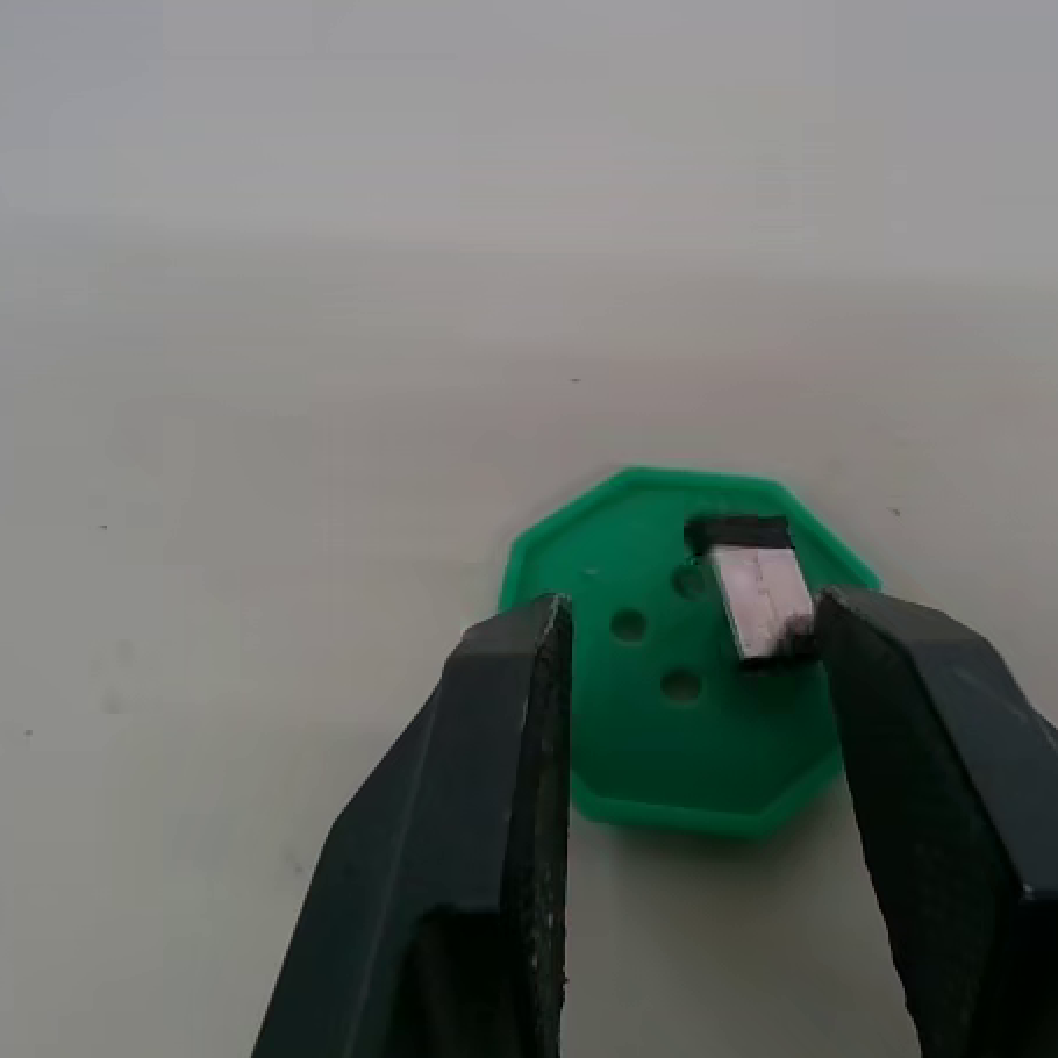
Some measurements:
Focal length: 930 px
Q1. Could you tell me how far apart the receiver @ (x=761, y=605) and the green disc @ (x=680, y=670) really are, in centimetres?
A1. 1.2

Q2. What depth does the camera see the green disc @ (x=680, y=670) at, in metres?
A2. 0.107

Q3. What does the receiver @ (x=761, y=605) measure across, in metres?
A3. 0.010

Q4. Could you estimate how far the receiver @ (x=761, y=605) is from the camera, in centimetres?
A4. 10.5

